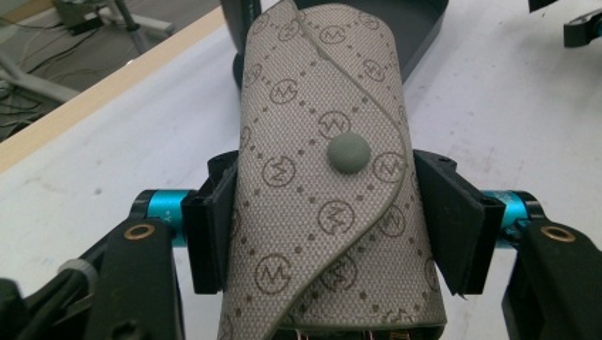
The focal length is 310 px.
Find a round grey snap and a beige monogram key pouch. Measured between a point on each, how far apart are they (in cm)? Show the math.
Round grey snap: pixel (348, 152), depth ~ 7.4 cm
Beige monogram key pouch: pixel (327, 176), depth ~ 7.5 cm
Difference in the image plane ~ 0.8 cm
Depth difference = 7.5 - 7.4 = 0.1 cm
Total distance = sqrt(difference in the image plane**2 + depth difference**2) = sqrt(0.8**2 + 0.1**2) = 0.8 cm
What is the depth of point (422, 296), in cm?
7.1
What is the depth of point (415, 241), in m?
0.076
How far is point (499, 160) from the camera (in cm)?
24.5
